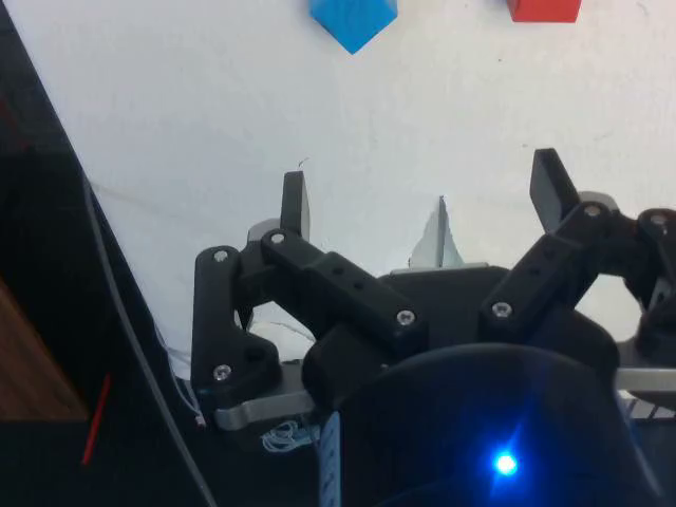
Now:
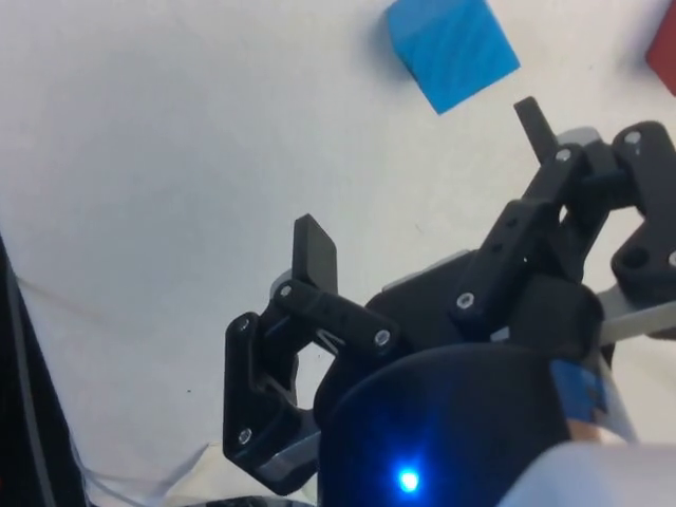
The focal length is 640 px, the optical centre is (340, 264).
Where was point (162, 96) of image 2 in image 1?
[174, 62]
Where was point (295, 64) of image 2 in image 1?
[259, 28]
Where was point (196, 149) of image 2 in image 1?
[204, 96]
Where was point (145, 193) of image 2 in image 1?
[175, 132]
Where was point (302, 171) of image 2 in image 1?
[279, 103]
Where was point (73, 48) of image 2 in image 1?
[112, 36]
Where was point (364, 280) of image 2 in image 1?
[342, 180]
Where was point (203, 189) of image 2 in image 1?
[213, 124]
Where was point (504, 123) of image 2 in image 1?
[414, 51]
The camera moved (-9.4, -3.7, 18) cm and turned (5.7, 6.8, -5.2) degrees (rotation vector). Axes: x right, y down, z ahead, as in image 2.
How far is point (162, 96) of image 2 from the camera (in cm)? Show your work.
In image 1: (174, 62)
Lens distortion: small
With the camera's turn undone = (174, 62) rotated by (-5.7, -6.8, 5.2) degrees = (113, 106)
Shift in x = 113 - 162 = -49 px
Pixels from centre = 113 - 340 = -227 px
Depth = (focal length * move right - pixels from centre * move ahead) / shift = (640 * (-9.4) - (-227) * 18) / (-49) = (-6016 - (-4086)) / (-49) = -1930 / (-49) = 39.4 cm
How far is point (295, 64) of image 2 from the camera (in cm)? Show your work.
In image 1: (259, 28)
Lens distortion: small
With the camera's turn undone = (259, 28) rotated by (-5.7, -6.8, 5.2) degrees = (203, 84)
Shift in x = 203 - 295 = -92 px
Pixels from centre = 203 - 340 = -137 px
Depth = (focal length * move right - pixels from centre * move ahead) / shift = (640 * (-9.4) - (-137) * 18) / (-92) = (-6016 - (-2466)) / (-92) = -3550 / (-92) = 38.6 cm
